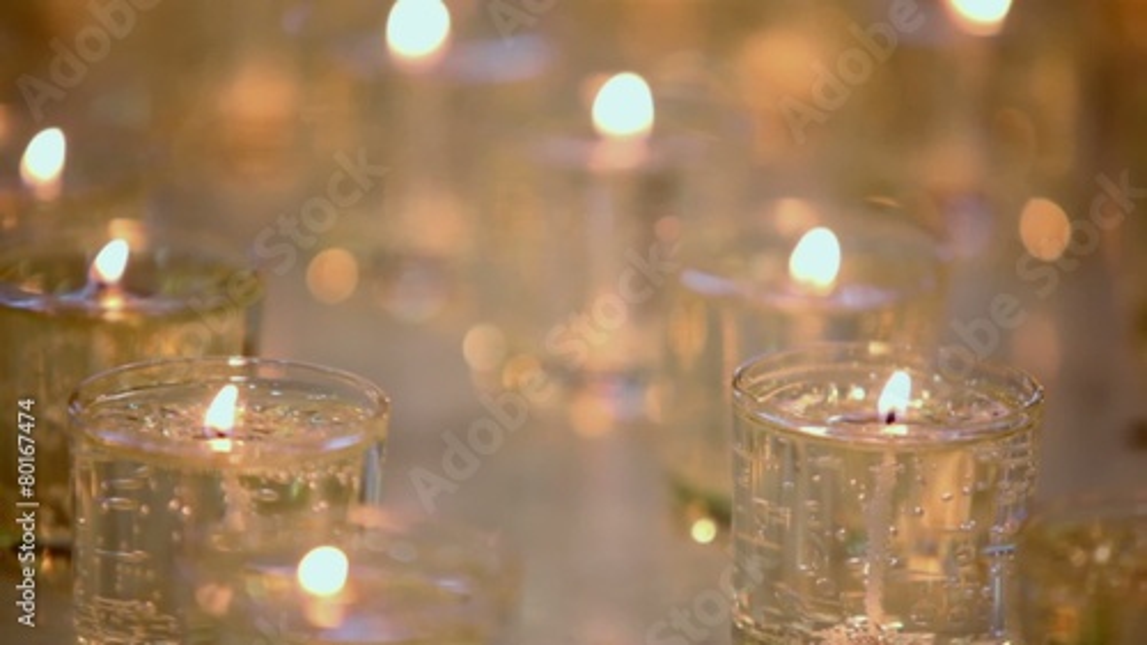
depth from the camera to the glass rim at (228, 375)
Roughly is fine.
Roughly 63 cm from the viewpoint.
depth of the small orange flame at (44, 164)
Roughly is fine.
Roughly 75 cm from the viewpoint.
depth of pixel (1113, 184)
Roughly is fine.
Roughly 92 cm from the viewpoint.
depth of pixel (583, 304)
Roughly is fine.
Roughly 78 cm from the viewpoint.
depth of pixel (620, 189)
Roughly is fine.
Roughly 78 cm from the viewpoint.
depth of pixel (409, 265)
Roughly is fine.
Roughly 83 cm from the viewpoint.
